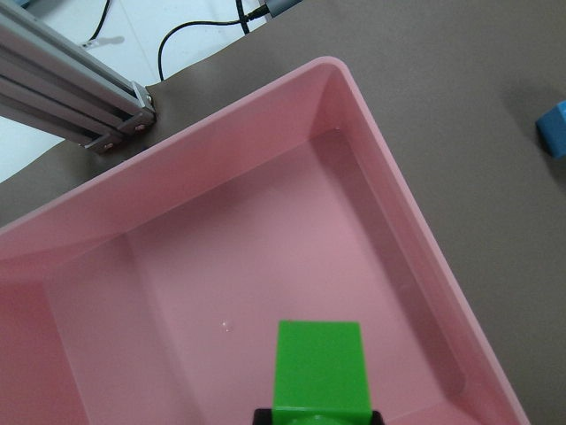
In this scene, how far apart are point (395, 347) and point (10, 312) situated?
1.009 feet

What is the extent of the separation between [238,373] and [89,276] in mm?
157

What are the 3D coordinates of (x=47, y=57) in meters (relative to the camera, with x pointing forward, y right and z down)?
(0.239, -0.139, -0.090)

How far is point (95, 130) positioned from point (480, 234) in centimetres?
31.0

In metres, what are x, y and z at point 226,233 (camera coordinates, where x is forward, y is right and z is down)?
(0.340, -0.048, 0.018)

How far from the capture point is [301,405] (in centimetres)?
12.7

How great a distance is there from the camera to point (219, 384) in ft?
1.081

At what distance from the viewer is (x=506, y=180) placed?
301 millimetres

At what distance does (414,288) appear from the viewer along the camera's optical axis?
1.004ft

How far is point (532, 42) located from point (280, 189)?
0.220m

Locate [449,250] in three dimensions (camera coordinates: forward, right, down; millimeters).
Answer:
(304, 123, 29)

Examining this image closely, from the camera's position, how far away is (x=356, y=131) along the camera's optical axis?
27.4 cm

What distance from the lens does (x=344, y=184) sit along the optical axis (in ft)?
1.060

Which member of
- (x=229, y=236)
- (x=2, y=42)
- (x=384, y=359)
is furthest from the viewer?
(x=229, y=236)

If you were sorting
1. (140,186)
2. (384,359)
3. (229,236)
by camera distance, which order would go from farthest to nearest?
(229,236) > (384,359) > (140,186)

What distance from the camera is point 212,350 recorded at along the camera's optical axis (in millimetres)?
333

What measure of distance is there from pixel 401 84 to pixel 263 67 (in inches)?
4.52

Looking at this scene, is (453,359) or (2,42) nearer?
(2,42)

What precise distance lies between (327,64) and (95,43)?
0.406 meters

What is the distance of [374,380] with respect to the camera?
306 mm

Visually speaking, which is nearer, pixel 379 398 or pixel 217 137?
pixel 217 137

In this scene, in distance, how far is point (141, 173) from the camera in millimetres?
268
